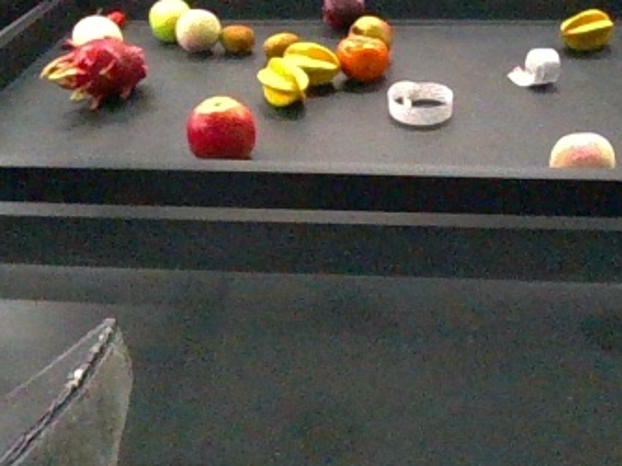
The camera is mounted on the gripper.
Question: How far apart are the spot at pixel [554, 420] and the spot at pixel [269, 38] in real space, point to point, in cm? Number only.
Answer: 100.4

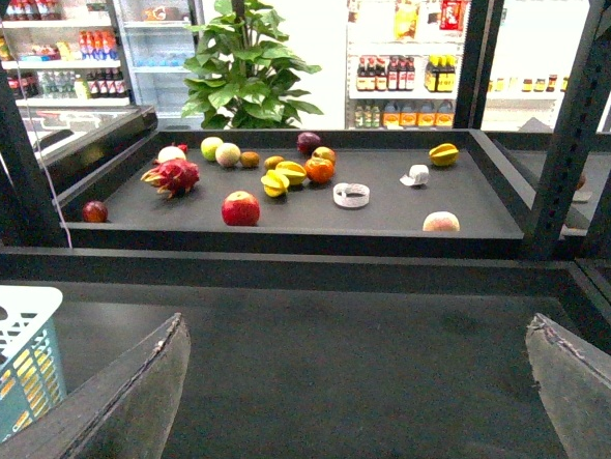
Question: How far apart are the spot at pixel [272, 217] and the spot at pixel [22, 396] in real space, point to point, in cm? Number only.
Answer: 71.0

